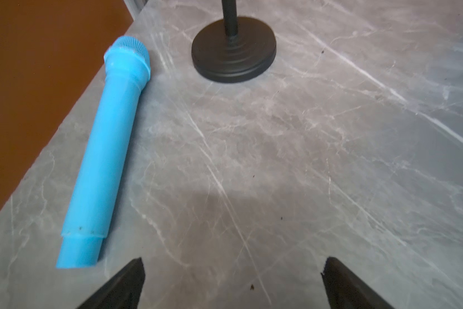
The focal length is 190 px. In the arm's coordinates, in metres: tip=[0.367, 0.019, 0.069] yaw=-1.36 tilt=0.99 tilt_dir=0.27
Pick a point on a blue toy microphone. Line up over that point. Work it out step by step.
Blue toy microphone: at (85, 228)
Where the gripper would land: (241, 271)
Offset right in the image ≈ -0.121 m
Offset up in the image ≈ 0.028 m
Image right, in the arm's axes = (cos(yaw), sin(yaw)) = (cos(-1.36), sin(-1.36)) = (0.209, -0.978)
Image up, in the arm's axes = (-sin(yaw), cos(yaw)) = (0.978, 0.209)
Move = offset right × image right + offset up × image up = -0.121 × (0.209, -0.978) + 0.028 × (0.978, 0.209) = (0.002, 0.124) m
Goal = tip + move = (0.367, 0.019) + (0.002, 0.124) = (0.369, 0.143) m
Length of the move = √(0.002² + 0.124²) = 0.124 m
Lined up before moving (within 0.02 m)? 0.124 ≥ 0.02, so no
